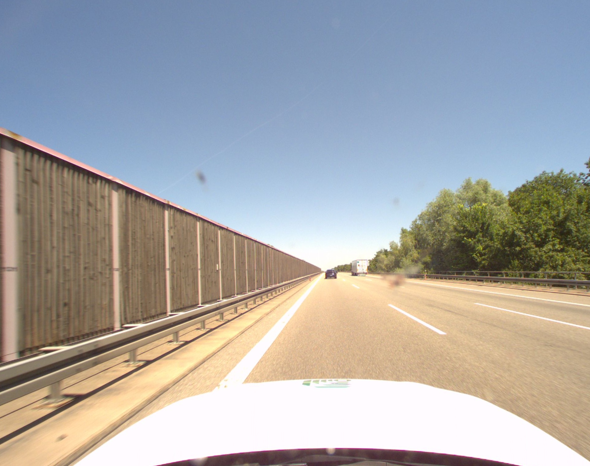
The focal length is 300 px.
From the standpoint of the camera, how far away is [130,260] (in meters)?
6.80

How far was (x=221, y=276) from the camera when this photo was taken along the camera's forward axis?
40.7ft

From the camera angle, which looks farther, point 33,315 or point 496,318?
point 496,318

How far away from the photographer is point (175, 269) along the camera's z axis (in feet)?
28.5

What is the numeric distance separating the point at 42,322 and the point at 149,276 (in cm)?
276

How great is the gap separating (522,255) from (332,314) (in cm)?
2398

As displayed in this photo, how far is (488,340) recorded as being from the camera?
19.0 feet

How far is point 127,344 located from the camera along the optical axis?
4.15m

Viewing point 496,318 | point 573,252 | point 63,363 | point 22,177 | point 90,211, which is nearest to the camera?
point 63,363

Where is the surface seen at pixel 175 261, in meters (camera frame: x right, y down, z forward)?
(-3.28, 0.82, 8.73)

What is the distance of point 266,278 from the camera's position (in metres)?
21.2

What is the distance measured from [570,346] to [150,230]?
9.36 m

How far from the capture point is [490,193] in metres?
41.2

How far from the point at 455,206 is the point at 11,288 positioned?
1899 inches

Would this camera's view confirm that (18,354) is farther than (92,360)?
Yes

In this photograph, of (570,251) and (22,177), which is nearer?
(22,177)

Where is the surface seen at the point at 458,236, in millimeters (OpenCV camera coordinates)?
(19783, 423, 34732)

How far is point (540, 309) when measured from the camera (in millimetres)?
10095

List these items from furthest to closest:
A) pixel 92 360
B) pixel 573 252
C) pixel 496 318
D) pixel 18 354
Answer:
pixel 573 252 → pixel 496 318 → pixel 18 354 → pixel 92 360

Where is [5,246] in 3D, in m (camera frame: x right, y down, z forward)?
(-3.78, 0.21, 4.37)

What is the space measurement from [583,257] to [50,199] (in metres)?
32.4

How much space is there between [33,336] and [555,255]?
30547 millimetres

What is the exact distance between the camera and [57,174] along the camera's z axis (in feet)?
17.3
